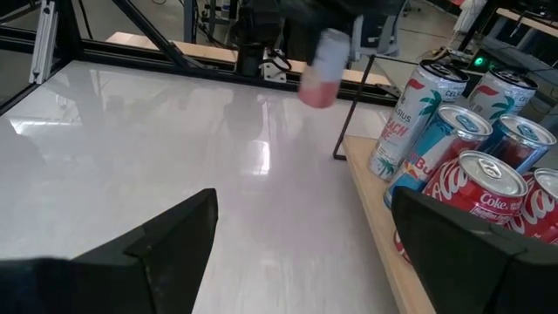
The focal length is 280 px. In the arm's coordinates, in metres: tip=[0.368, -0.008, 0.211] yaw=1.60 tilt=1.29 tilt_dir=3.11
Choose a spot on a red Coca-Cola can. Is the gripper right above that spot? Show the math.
Red Coca-Cola can: at (475, 183)
Spot straight below the gripper: below the picture
Offset right in the picture ≈ 0.156 m
Offset up in the picture ≈ 0.086 m
Picture right, in the arm's axes = (cos(yaw), sin(yaw)) = (cos(1.60), sin(1.60)) = (-0.029, 1.000)
Picture up, in the arm's axes = (-sin(yaw), cos(yaw)) = (-1.000, -0.029)
Move = offset right × picture right + offset up × picture up = 0.156 × (-0.029, 1.000) + 0.086 × (-1.000, -0.029) = (-0.091, 0.154) m
Target = tip + move = (0.368, -0.008) + (-0.091, 0.154) = (0.277, 0.146) m
Distance to move = √((-0.091)² + 0.154²) = 0.179 m
Lined up (within 0.02 m)? 0.179 ≥ 0.02, so no
